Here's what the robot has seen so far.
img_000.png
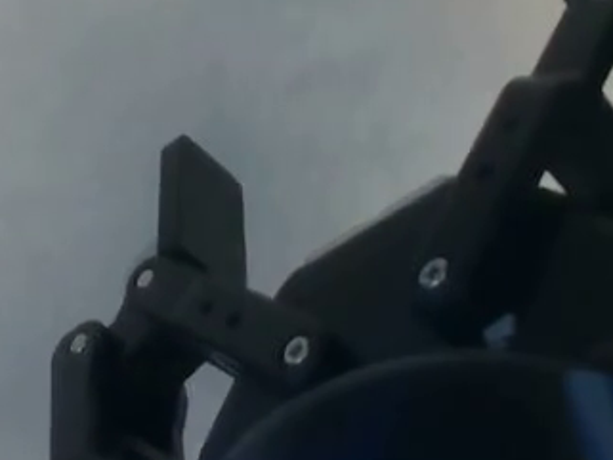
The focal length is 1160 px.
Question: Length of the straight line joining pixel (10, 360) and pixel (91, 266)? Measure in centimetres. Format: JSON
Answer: {"answer_cm": 5.4}

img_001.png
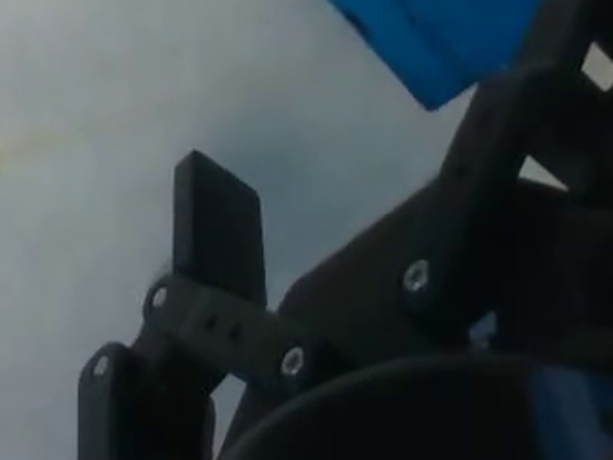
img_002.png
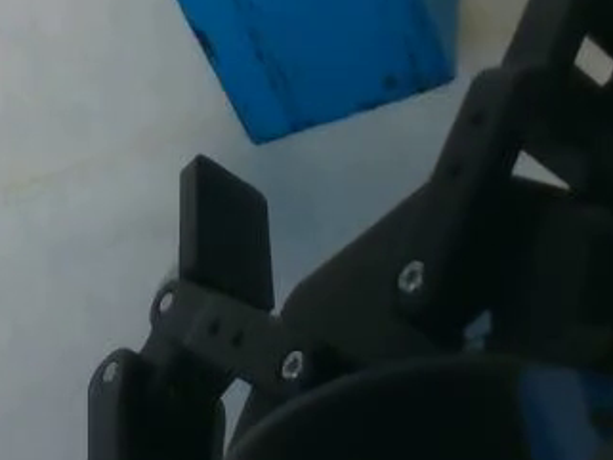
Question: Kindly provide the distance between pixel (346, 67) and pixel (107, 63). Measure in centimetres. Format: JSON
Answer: {"answer_cm": 9.1}

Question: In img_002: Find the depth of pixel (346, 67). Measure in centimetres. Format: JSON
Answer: {"answer_cm": 24.7}

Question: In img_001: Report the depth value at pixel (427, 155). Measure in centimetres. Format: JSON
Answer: {"answer_cm": 33.4}

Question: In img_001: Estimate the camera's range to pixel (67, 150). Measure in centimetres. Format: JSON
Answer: {"answer_cm": 34.5}

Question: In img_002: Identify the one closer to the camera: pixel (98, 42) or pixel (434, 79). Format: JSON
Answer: {"answer": "pixel (434, 79)"}

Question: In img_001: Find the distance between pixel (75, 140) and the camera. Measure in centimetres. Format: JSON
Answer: {"answer_cm": 34.2}

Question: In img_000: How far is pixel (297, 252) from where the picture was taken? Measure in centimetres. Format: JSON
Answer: {"answer_cm": 38.4}

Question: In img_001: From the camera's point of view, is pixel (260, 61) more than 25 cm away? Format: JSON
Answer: {"answer": true}

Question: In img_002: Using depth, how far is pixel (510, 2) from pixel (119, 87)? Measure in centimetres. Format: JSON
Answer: {"answer_cm": 10.6}

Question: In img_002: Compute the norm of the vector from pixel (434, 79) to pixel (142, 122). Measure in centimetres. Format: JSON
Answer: {"answer_cm": 10.6}

